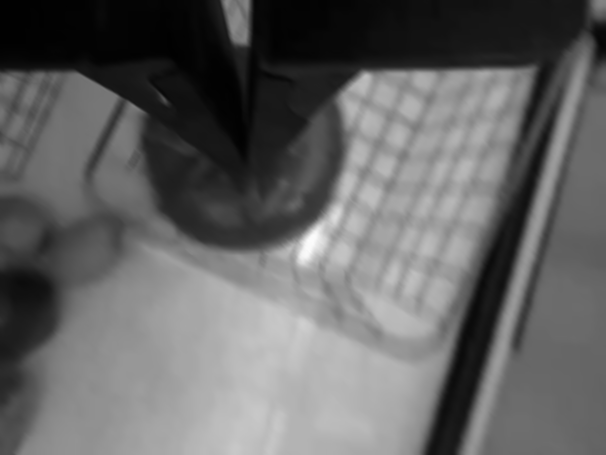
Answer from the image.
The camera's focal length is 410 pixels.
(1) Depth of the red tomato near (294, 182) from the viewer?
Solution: 11.6 centimetres
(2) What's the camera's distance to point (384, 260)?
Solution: 36.1 centimetres
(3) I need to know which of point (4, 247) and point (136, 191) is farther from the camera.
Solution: point (136, 191)
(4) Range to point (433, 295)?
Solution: 36.8 centimetres
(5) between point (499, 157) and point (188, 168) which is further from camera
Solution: point (499, 157)
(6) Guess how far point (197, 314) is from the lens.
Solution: 34.2 centimetres
